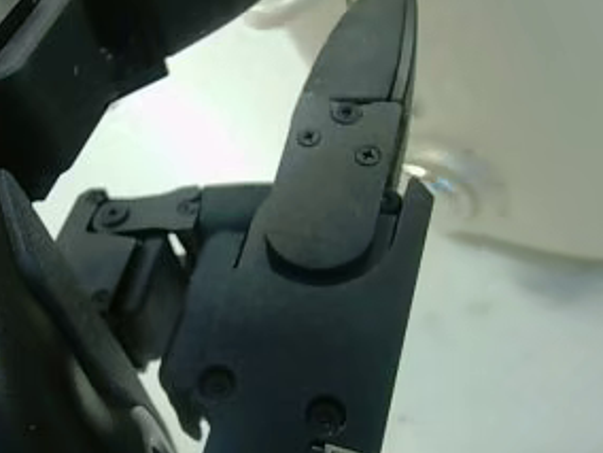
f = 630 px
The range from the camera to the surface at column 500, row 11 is 152 millimetres.
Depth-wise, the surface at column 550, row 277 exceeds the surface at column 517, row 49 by 47 millimetres.
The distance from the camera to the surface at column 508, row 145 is 172 millimetres.
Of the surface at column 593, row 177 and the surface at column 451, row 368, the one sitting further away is the surface at column 451, row 368.
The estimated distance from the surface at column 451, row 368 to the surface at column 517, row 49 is 93 millimetres.
